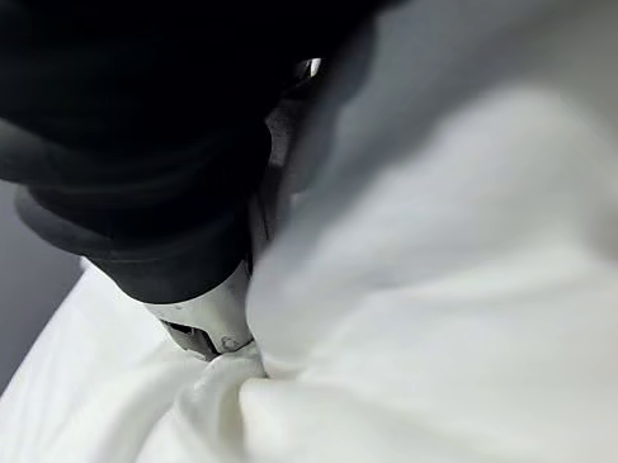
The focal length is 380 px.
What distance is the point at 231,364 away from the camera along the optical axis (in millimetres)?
84

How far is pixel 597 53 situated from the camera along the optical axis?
0.063m

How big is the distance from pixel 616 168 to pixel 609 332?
0.028 m

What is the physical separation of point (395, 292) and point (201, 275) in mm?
37

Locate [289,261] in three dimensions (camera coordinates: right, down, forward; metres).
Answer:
(-0.004, 0.006, 0.075)

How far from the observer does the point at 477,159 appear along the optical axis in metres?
0.065

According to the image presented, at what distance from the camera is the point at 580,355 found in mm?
60

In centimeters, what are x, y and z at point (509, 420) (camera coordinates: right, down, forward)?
(3.2, 3.0, 6.0)

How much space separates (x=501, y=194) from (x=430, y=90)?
0.070 feet

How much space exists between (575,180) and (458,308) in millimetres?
29

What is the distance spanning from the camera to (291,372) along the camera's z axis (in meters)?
0.080

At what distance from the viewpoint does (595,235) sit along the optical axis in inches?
2.58

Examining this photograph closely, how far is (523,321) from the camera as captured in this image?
0.064m

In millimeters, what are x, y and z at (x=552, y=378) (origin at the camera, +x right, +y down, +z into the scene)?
(39, 24, 60)

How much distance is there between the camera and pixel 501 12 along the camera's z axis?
60 millimetres

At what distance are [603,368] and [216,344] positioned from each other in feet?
0.241

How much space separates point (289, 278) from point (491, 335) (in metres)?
0.037

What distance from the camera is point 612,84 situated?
6.4cm
